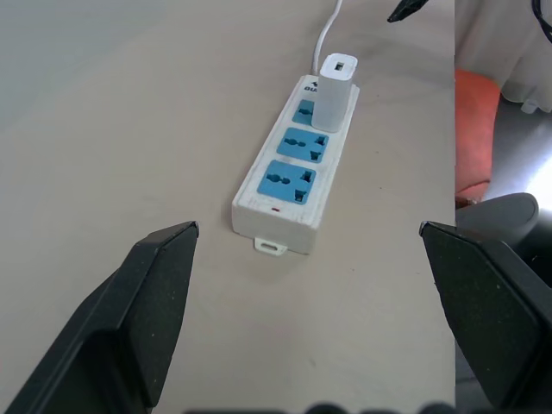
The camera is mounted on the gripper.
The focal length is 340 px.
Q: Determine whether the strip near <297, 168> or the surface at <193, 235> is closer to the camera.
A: Comparing the strip near <297, 168> and the surface at <193, 235>, the smaller distance from the camera belongs to the surface at <193, 235>.
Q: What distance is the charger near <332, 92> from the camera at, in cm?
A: The camera is separated from the charger near <332, 92> by 23.9 cm.
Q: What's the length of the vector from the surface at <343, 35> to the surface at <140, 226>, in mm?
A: The real-world distance between the surface at <343, 35> and the surface at <140, 226> is approximately 353 mm.
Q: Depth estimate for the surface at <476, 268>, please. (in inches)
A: From the viewpoint of this photo, the surface at <476, 268> is 3.0 in away.
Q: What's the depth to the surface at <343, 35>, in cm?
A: The surface at <343, 35> lies at roughly 43.0 cm from the camera.
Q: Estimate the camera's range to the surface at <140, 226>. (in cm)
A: The distance between the lens and the surface at <140, 226> is 23.6 cm.
